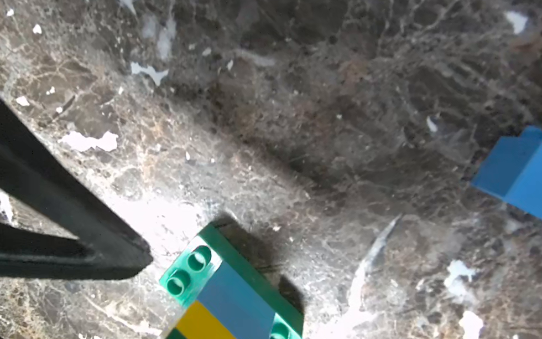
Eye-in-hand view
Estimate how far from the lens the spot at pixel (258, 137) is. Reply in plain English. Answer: I'd estimate 17 cm.
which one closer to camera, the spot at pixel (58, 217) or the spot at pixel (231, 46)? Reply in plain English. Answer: The spot at pixel (58, 217) is closest.
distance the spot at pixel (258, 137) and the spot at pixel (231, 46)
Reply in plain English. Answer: I get 4 cm.
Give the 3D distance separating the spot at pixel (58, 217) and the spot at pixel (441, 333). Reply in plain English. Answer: It comes to 17 cm.
